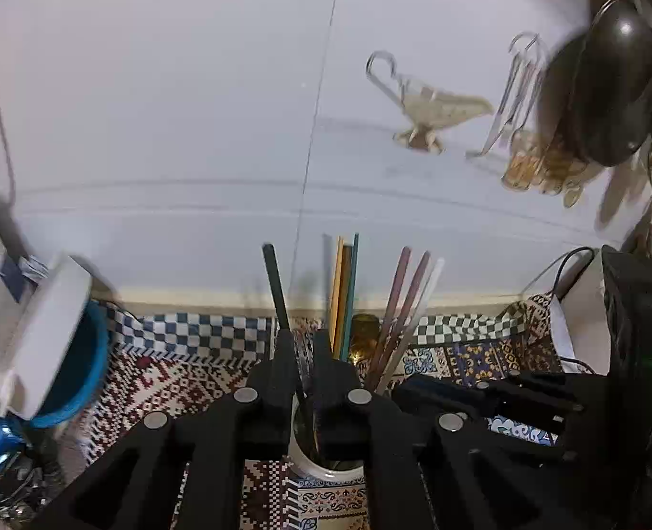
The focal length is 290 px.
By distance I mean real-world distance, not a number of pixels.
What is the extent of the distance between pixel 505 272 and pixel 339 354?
1.062 feet

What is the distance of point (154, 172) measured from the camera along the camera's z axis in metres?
0.218

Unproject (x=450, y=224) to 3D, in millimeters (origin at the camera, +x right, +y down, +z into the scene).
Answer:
(142, -46, 311)

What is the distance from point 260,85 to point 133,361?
0.328 meters

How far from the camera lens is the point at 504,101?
209 mm

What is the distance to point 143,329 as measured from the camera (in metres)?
0.302

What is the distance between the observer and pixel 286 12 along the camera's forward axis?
14.8 centimetres

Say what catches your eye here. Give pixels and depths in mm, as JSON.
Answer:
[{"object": "white cylindrical holder", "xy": [329, 471], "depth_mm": 180}]

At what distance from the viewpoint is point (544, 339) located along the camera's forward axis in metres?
0.330

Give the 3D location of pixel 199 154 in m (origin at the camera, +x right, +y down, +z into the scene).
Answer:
(-0.104, -0.093, 0.216)

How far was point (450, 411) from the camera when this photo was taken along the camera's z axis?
0.129m

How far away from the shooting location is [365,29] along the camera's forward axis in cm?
16.4

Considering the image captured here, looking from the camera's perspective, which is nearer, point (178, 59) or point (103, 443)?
point (178, 59)

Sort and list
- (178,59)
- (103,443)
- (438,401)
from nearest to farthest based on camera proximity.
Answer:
(438,401) → (178,59) → (103,443)

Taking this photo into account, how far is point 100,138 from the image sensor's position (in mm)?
180

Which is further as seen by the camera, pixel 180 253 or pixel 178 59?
pixel 180 253

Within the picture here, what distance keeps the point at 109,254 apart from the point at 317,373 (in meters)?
0.301

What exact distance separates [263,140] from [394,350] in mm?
199
